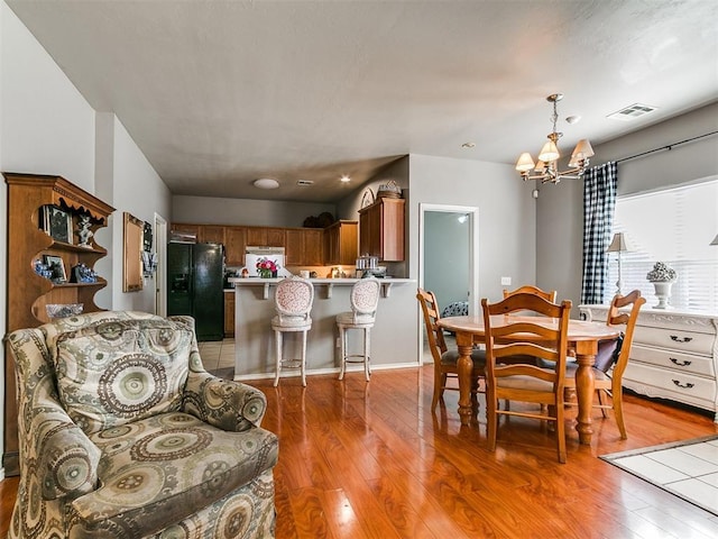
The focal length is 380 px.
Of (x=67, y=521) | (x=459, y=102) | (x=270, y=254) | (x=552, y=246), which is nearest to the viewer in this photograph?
(x=67, y=521)

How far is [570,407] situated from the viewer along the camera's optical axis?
10.6ft

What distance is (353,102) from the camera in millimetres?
3354

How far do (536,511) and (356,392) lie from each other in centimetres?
211

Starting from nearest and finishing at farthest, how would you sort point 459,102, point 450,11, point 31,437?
point 31,437 → point 450,11 → point 459,102

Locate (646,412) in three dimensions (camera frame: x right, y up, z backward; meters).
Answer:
(2.37, -1.18, -3.15)

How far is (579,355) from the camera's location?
2424 millimetres

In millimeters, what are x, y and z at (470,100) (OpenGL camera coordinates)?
(960, 1452, -3289)

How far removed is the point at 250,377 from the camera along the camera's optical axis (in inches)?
165

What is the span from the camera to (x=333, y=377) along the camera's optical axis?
427cm

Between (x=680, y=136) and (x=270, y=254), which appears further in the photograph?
(x=270, y=254)

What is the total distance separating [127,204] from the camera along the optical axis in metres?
3.97

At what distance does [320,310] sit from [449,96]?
2.62 metres

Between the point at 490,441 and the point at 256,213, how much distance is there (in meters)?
6.47

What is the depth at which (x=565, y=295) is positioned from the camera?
15.9 feet

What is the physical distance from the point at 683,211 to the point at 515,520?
3475mm

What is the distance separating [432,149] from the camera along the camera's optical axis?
183 inches

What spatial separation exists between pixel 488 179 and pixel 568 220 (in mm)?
1133

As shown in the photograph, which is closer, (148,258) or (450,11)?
(450,11)

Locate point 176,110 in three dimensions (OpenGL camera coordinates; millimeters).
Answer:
(-1666, 1451, -3494)

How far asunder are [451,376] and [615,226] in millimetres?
2557

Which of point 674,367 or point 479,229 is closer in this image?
point 674,367

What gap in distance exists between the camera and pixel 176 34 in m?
2.38
